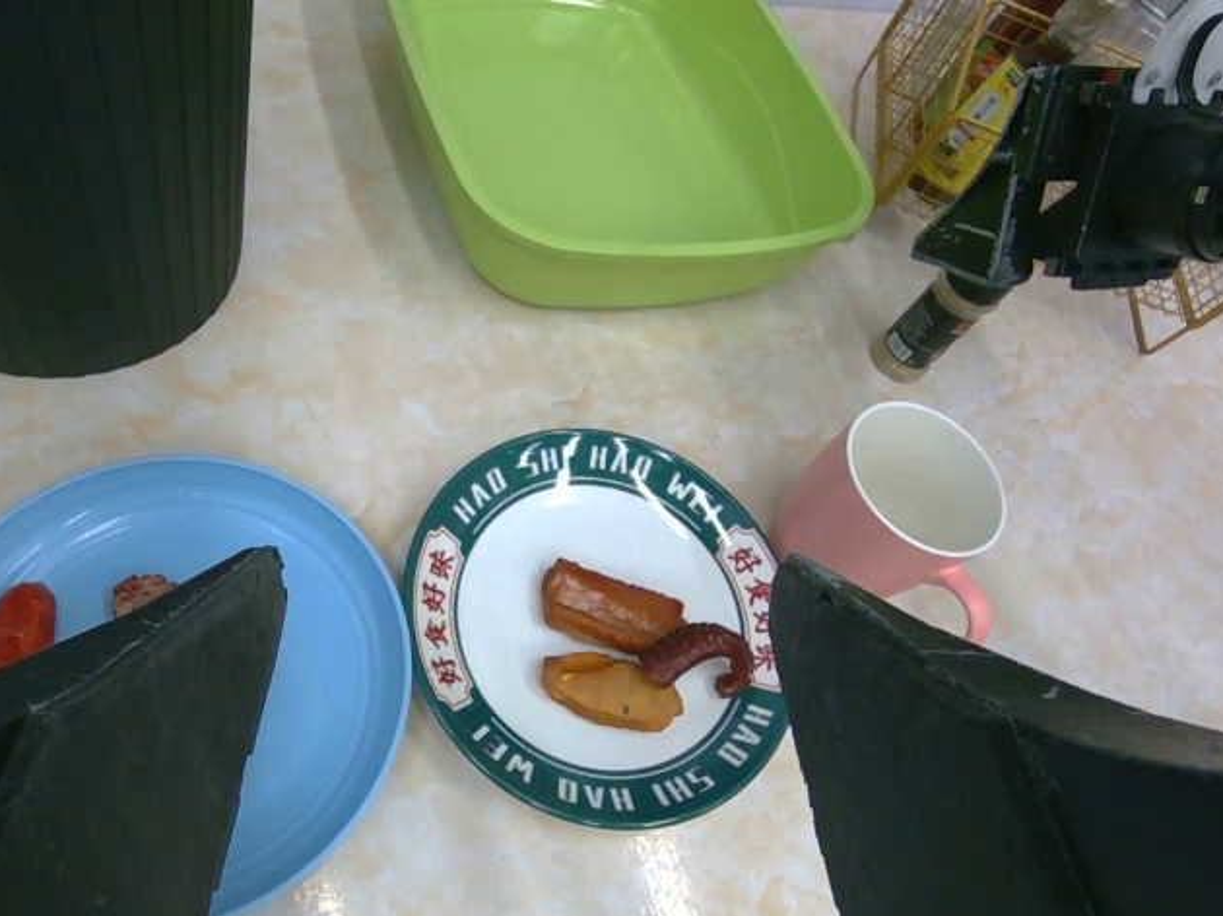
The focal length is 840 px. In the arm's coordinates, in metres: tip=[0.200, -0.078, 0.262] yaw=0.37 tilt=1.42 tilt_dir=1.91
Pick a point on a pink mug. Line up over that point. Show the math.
Pink mug: at (884, 476)
Where the gripper would land: (391, 811)
Offset right in the picture ≈ 0.235 m
Offset up in the picture ≈ 0.162 m
Picture right, in the arm's axes = (cos(yaw), sin(yaw)) = (cos(0.37), sin(0.37)) = (0.932, 0.362)
Picture up, in the arm's axes = (-sin(yaw), cos(yaw)) = (-0.362, 0.932)
Move = offset right × picture right + offset up × picture up = 0.235 × (0.932, 0.362) + 0.162 × (-0.362, 0.932) = (0.160, 0.236) m
New position = tip + move = (0.200, -0.078) + (0.160, 0.236) = (0.360, 0.158) m
Length of the move = √(0.160² + 0.236²) = 0.285 m
Lined up before the move (within 0.02 m)? 0.285 ≥ 0.02, so no
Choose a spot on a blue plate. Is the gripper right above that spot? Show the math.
Blue plate: at (164, 513)
Where the gripper would land: (391, 811)
Offset right in the picture ≈ -0.117 m
Offset up in the picture ≈ 0.122 m
Picture right, in the arm's axes = (cos(yaw), sin(yaw)) = (cos(0.37), sin(0.37)) = (0.932, 0.362)
Picture up, in the arm's axes = (-sin(yaw), cos(yaw)) = (-0.362, 0.932)
Move = offset right × picture right + offset up × picture up = -0.117 × (0.932, 0.362) + 0.122 × (-0.362, 0.932) = (-0.153, 0.071) m
New position = tip + move = (0.200, -0.078) + (-0.153, 0.071) = (0.047, -0.007) m
Length of the move = √((-0.153)² + 0.071²) = 0.169 m
Lined up (within 0.02 m)? 0.169 ≥ 0.02, so no
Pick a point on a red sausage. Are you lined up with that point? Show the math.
Red sausage: at (701, 641)
Where the gripper would land: (391, 811)
Offset right in the picture ≈ 0.132 m
Offset up in the picture ≈ 0.072 m
Picture right, in the arm's axes = (cos(yaw), sin(yaw)) = (cos(0.37), sin(0.37)) = (0.932, 0.362)
Picture up, in the arm's axes = (-sin(yaw), cos(yaw)) = (-0.362, 0.932)
Move = offset right × picture right + offset up × picture up = 0.132 × (0.932, 0.362) + 0.072 × (-0.362, 0.932) = (0.097, 0.115) m
New position = tip + move = (0.200, -0.078) + (0.097, 0.115) = (0.297, 0.037) m
Length of the move = √(0.097² + 0.115²) = 0.150 m
Lined up (within 0.02 m)? 0.150 ≥ 0.02, so no
